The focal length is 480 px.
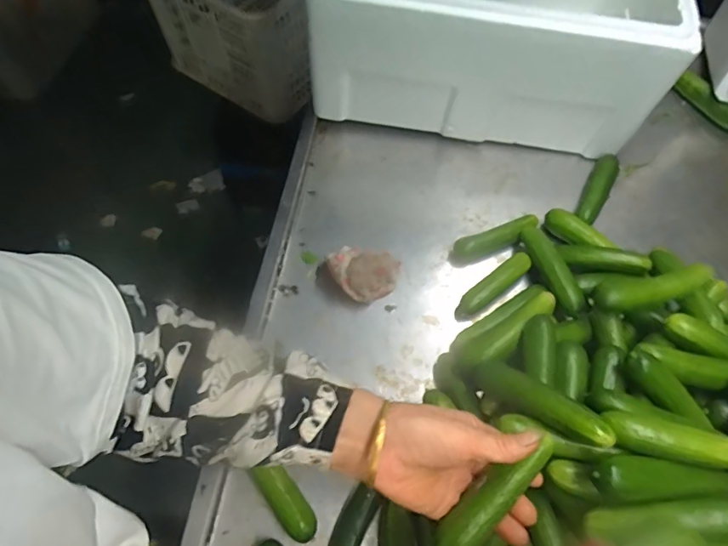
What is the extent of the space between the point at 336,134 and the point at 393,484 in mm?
513

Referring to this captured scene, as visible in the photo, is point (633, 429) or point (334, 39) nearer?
point (633, 429)

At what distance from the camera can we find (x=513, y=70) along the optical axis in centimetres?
59.9

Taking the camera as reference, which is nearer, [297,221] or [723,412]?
[723,412]

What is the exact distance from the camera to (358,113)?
0.683 metres

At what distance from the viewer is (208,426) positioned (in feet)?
1.132

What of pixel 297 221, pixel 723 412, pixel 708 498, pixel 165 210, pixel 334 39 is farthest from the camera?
pixel 165 210

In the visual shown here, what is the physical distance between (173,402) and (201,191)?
4.480ft

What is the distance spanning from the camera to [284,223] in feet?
2.019

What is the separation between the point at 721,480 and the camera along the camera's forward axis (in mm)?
391

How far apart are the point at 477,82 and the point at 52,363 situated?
1.843 ft

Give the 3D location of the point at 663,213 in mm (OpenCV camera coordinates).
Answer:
(406, -81, 649)

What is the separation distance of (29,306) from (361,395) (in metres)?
0.214

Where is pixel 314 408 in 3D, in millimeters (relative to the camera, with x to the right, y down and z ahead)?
(-35, 95, 336)

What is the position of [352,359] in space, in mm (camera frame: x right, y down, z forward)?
(-13, 99, 548)

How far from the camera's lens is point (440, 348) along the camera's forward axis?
0.560m

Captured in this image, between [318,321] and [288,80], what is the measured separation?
2.796ft

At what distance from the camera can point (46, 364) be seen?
0.263 metres

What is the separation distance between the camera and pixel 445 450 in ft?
1.072

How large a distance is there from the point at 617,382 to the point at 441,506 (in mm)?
220

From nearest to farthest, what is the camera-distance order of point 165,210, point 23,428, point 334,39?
point 23,428 < point 334,39 < point 165,210

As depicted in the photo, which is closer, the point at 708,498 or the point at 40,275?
the point at 40,275

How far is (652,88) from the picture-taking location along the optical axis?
1.889 ft
